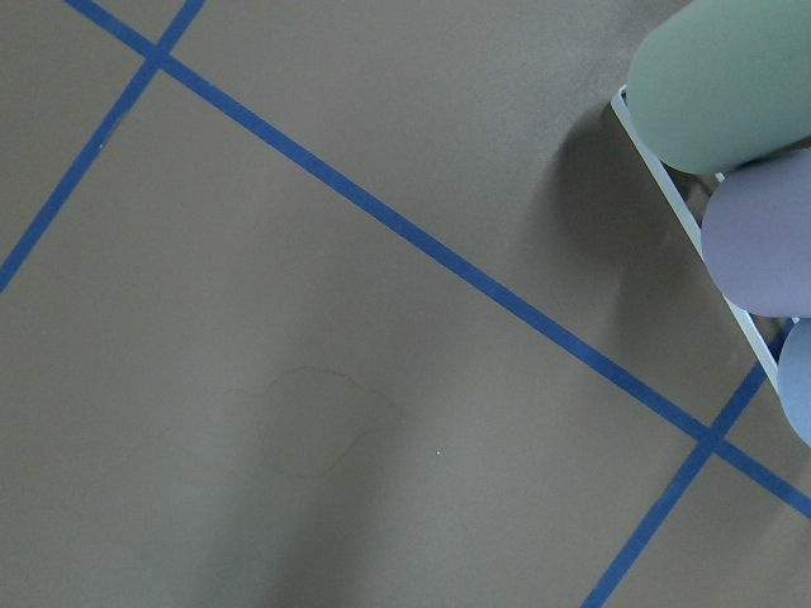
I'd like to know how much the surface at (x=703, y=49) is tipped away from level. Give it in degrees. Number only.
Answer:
73
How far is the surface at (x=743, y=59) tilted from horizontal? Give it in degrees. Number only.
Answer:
72
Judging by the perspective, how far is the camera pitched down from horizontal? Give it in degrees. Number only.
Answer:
88
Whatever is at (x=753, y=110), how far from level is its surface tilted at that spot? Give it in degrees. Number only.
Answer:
78
